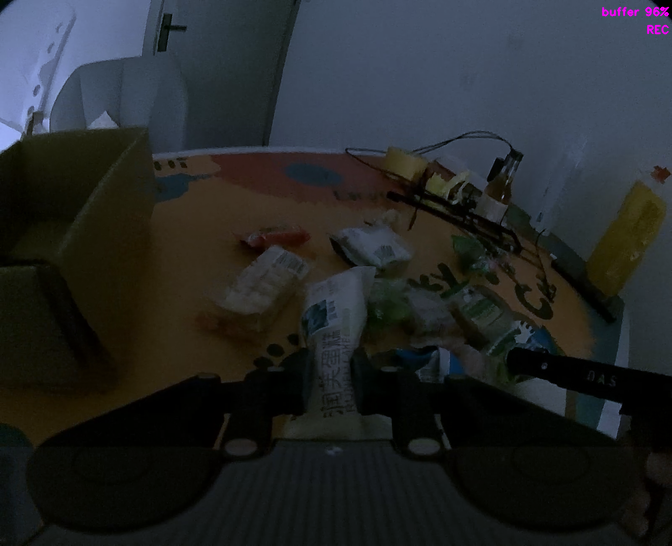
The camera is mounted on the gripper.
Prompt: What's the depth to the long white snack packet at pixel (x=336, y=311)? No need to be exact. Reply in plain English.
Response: Its depth is about 164 millimetres.

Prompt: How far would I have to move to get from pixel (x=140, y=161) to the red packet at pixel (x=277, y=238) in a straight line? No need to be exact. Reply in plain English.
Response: They're about 140 millimetres apart.

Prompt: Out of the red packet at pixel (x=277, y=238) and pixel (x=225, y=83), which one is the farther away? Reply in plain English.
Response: Looks like pixel (x=225, y=83).

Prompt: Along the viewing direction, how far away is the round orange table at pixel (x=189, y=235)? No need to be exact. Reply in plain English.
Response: Depth: 278 millimetres.

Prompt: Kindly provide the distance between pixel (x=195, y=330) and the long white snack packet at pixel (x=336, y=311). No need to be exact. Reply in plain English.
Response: My estimate is 105 millimetres.

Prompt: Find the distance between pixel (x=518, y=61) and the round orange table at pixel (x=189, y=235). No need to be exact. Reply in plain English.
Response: About 910 millimetres.

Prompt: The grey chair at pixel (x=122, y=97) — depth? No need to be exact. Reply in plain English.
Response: About 694 millimetres.

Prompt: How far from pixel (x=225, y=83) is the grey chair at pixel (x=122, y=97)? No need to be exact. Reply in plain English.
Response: Estimated: 1020 millimetres.

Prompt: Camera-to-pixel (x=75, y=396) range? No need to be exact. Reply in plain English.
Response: I'd say 133 millimetres.

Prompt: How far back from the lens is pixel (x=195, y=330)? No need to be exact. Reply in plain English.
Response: It's about 200 millimetres away.

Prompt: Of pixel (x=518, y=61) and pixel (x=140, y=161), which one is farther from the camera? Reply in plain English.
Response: Pixel (x=518, y=61), I'd say.

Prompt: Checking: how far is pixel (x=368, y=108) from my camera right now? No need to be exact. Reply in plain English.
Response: 1128 millimetres from the camera.

